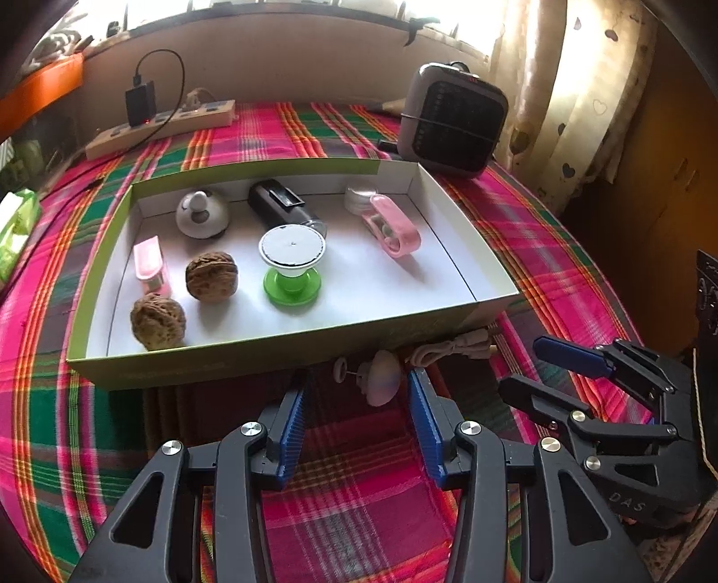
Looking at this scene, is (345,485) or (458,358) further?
(458,358)

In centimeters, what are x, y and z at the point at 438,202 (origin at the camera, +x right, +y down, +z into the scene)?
(6.3, -8.2, 20.4)

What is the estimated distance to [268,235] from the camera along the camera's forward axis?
5.30 inches

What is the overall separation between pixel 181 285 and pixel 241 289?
4.0 centimetres

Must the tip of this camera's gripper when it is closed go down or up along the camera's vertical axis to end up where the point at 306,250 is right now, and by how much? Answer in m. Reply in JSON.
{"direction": "up", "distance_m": 0.062}

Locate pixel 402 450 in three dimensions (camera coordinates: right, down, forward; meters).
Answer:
(0.021, 0.070, 0.118)

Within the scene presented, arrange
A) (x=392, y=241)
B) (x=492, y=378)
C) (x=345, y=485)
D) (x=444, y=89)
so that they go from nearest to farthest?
(x=345, y=485) → (x=492, y=378) → (x=392, y=241) → (x=444, y=89)

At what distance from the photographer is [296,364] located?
0.423 ft

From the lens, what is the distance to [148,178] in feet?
0.67

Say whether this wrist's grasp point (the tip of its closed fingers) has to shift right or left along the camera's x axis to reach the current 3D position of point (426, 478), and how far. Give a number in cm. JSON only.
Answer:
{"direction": "right", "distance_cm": 3.2}

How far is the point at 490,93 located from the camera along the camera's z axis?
0.687 feet

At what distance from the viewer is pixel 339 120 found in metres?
0.37

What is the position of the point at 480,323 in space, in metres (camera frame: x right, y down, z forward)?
(0.077, 0.012, 0.162)

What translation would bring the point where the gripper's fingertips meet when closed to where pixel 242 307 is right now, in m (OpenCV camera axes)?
(-0.065, -0.033, 0.013)

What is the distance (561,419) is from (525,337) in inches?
3.58

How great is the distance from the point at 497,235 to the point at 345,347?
207 mm

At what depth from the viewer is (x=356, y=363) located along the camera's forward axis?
5.50 inches

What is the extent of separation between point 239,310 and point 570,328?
0.855ft

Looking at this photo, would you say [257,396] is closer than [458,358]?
Yes

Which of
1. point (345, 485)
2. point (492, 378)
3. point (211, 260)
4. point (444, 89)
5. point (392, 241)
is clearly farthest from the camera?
point (444, 89)

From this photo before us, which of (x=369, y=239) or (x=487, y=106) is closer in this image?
(x=369, y=239)

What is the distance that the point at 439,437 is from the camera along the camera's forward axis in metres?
0.08

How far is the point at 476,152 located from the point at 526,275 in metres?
0.16

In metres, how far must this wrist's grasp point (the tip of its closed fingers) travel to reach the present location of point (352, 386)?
0.007

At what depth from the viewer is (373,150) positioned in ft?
0.97

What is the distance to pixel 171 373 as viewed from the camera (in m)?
0.10

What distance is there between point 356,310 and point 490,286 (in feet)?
0.29
